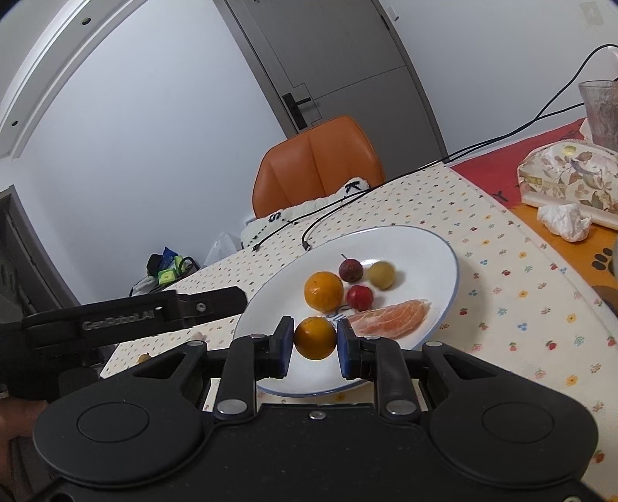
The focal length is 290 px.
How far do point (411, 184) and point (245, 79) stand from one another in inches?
57.48

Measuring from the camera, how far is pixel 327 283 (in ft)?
0.86

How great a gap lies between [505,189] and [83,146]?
250.6 cm

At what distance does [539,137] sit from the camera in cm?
40.6

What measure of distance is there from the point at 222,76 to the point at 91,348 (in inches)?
71.02

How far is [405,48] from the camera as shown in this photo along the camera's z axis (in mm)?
1312

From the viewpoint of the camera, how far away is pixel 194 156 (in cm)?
164.7

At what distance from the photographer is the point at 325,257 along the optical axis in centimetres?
32.0

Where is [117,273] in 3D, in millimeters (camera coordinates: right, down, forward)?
(-1710, 157, 2038)

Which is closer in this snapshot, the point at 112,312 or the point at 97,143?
the point at 112,312

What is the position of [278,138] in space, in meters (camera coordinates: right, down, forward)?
(-0.236, -0.697, 1.610)

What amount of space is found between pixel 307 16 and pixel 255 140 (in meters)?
0.85

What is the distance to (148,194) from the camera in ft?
5.73

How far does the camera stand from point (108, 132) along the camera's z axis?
1523 mm

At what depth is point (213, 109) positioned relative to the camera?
151.8cm

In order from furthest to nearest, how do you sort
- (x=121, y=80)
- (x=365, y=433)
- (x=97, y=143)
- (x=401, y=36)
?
(x=97, y=143), (x=121, y=80), (x=401, y=36), (x=365, y=433)

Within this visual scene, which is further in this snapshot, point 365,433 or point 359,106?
point 359,106
